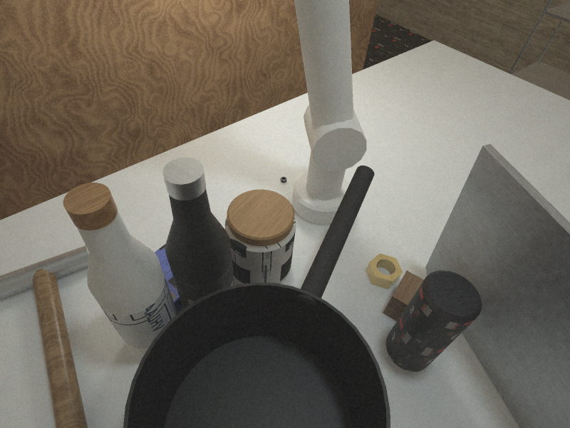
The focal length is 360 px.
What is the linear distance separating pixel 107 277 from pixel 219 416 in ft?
0.619

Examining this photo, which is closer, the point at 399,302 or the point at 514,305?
the point at 514,305

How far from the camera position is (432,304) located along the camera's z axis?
32.2cm

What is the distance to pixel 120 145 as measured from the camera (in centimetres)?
82.7

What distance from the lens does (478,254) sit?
37.8 cm

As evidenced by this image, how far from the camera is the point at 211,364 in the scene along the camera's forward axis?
1.318ft

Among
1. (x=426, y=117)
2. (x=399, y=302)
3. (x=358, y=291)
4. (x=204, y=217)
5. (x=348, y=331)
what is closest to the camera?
(x=204, y=217)

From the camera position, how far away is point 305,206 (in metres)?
0.530

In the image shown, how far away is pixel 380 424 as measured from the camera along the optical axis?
28.6 centimetres

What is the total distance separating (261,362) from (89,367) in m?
0.187

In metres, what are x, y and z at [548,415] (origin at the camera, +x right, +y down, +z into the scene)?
(0.241, 0.185, 0.335)

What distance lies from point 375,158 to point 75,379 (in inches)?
21.48

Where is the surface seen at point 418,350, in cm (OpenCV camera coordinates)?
(13.5, 13.8, 37.0)

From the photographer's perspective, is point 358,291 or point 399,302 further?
point 358,291

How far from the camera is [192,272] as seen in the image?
323mm

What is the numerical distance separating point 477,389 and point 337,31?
409mm

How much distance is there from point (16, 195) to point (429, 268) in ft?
2.586

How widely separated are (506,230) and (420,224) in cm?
23.1

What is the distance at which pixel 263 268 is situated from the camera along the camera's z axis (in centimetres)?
42.9

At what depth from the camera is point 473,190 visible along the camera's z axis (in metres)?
0.361

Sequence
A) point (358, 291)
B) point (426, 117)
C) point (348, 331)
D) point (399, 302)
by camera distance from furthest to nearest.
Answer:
point (426, 117) → point (358, 291) → point (399, 302) → point (348, 331)

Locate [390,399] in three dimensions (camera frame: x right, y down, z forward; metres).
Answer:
(0.113, 0.199, 0.392)
